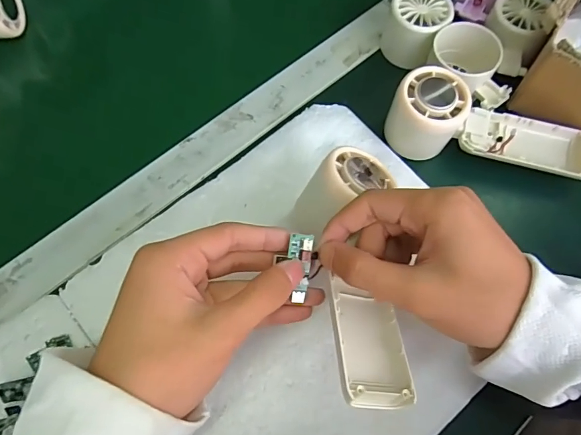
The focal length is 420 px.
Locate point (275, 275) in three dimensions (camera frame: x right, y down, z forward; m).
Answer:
(-0.008, 0.032, 0.225)

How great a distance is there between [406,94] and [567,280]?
0.569ft

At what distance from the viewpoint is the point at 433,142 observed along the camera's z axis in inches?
13.43

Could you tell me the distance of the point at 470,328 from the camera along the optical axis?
0.682 ft

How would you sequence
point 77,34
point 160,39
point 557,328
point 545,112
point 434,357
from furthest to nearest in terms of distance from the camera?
point 160,39 > point 77,34 > point 545,112 > point 434,357 > point 557,328

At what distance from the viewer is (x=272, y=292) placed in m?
0.220

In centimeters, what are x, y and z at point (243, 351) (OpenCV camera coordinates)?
(-3.3, 9.5, 29.1)

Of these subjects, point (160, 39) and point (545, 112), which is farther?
point (160, 39)

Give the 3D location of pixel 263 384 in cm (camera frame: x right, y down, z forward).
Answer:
(-1.9, 11.5, 28.3)

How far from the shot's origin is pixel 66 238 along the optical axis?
33.5cm

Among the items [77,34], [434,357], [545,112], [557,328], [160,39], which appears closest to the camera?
[557,328]

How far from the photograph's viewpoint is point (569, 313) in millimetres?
198

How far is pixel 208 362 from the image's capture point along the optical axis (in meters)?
0.195

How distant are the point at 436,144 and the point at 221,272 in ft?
0.688

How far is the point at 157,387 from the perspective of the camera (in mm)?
178

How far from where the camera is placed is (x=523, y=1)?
368 millimetres

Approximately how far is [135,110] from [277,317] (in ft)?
2.393

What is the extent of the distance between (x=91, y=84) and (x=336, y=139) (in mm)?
612

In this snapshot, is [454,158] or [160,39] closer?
[454,158]

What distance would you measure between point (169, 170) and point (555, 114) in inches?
12.83

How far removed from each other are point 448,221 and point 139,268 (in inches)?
6.17

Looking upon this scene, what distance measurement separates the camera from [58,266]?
32.7 cm

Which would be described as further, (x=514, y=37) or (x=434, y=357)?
(x=514, y=37)
